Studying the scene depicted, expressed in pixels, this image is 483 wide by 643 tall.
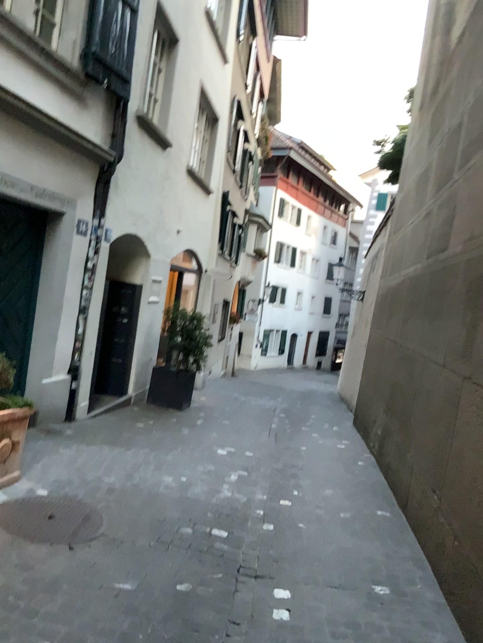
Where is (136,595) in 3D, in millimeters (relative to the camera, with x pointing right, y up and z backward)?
(-519, -1393, -2674)

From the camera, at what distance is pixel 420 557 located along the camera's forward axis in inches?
145

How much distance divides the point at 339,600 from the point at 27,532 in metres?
1.82

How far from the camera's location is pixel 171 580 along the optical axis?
2893 millimetres

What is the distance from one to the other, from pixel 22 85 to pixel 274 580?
161 inches

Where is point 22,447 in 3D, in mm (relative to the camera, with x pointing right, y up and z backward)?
(-1918, -1169, -4750)

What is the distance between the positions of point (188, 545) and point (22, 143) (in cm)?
355

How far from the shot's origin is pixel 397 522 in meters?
4.34

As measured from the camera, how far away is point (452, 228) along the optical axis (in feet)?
15.4

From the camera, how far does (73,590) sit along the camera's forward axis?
8.57 feet

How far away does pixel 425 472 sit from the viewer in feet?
13.4

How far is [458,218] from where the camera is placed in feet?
15.0

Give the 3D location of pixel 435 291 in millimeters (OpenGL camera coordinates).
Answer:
(1770, 211, -4910)

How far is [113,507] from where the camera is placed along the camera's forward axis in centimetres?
377

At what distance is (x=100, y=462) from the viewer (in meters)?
4.72

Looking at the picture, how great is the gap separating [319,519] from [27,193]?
3687 mm
